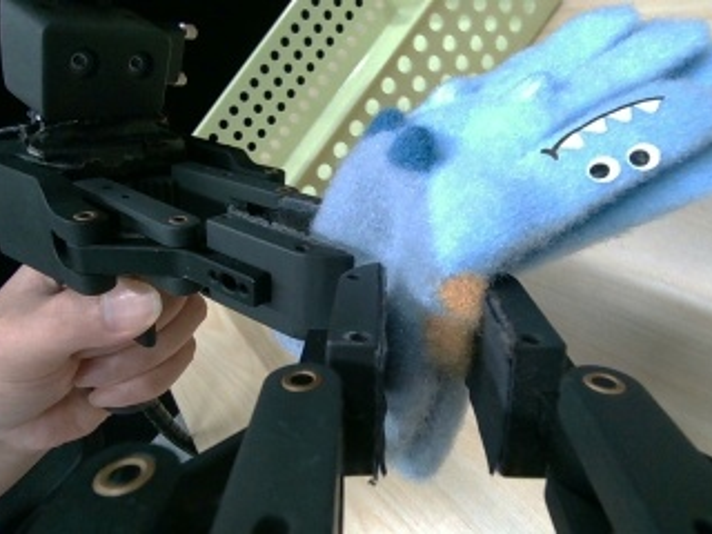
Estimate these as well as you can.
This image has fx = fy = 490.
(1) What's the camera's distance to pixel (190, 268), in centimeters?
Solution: Looks like 12.8 centimeters.
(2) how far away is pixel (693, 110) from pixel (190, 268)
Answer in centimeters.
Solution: It's about 11.4 centimeters.
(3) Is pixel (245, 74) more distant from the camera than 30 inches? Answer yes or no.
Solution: no
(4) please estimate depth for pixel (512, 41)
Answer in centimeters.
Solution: Roughly 30.3 centimeters.
